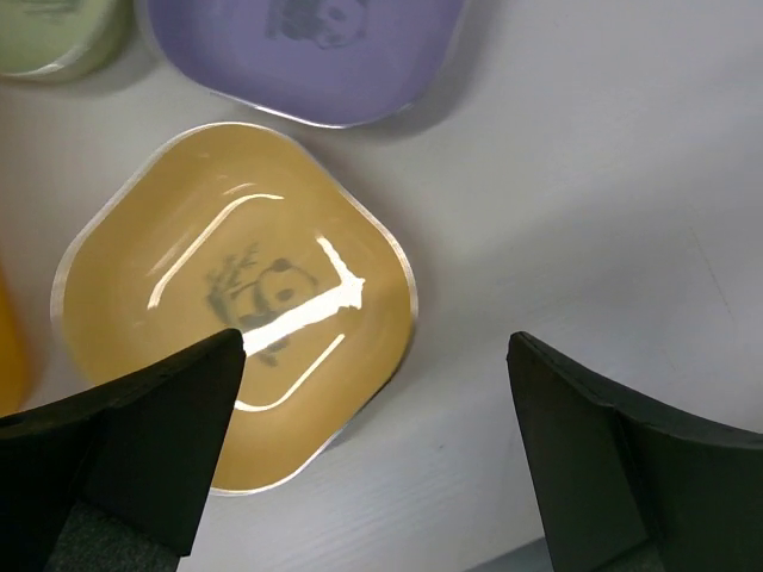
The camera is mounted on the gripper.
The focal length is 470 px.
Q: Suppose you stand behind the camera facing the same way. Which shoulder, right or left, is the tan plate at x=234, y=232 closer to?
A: left
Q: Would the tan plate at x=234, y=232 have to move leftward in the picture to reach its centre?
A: no
